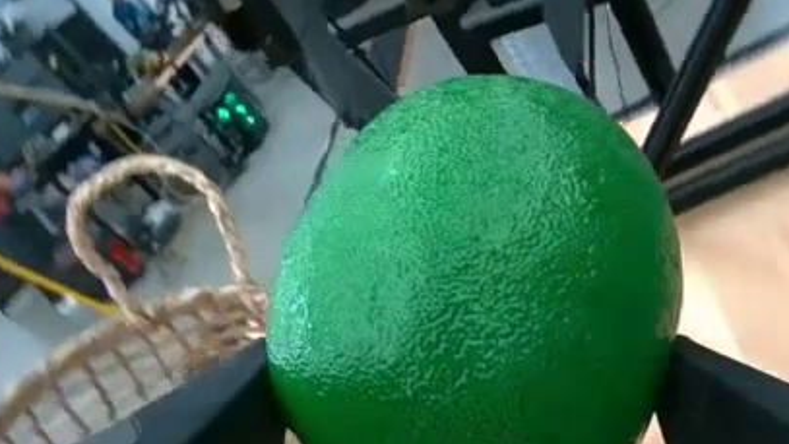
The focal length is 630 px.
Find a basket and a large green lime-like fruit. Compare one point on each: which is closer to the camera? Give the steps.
Basket: at (136, 353), depth ≈ 48.8 cm
Large green lime-like fruit: at (475, 295), depth ≈ 8.1 cm
Comparison: 8.1 < 48.8
Answer: large green lime-like fruit
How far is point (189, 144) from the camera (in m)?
4.260
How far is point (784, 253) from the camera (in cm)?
44.8
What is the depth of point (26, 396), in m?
0.445
